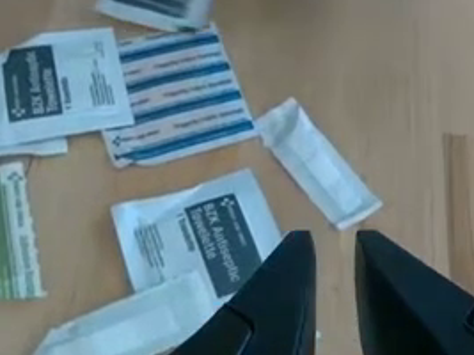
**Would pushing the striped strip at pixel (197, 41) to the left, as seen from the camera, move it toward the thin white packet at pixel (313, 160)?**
no

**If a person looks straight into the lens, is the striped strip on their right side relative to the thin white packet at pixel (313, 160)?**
yes

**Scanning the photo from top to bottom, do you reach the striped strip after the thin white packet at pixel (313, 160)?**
no

